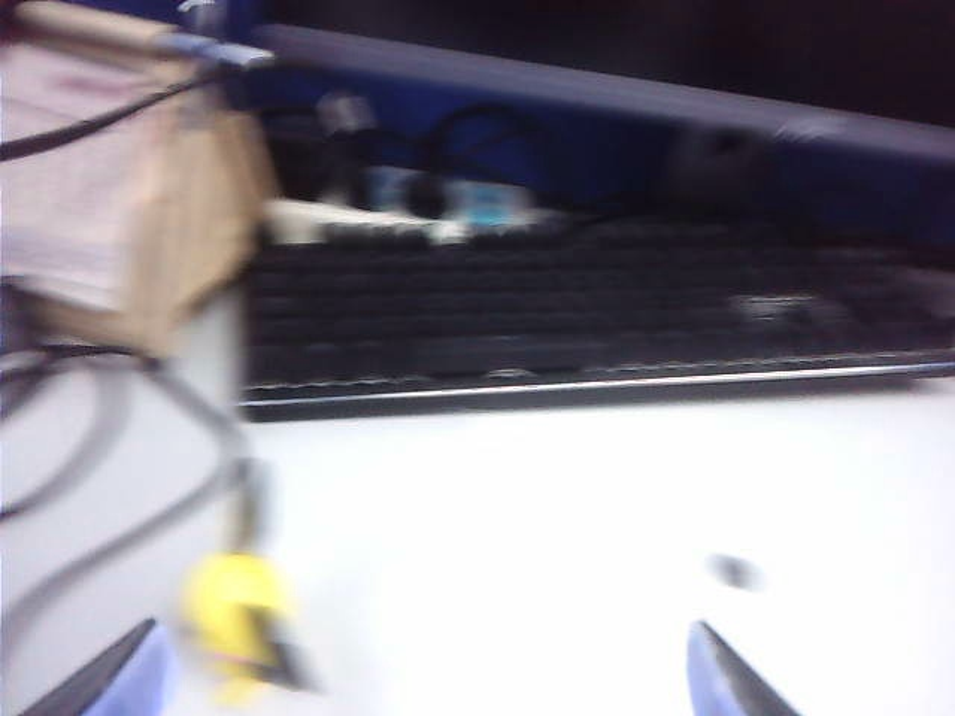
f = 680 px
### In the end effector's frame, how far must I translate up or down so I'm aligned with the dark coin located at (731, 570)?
Down 0.145m.

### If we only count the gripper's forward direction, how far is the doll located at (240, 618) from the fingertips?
About 0.073m.

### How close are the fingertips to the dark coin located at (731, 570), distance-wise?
About 0.238m.

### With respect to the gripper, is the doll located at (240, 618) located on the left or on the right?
Left.

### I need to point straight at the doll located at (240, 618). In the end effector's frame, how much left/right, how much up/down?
Left 0.065m / down 0.084m.

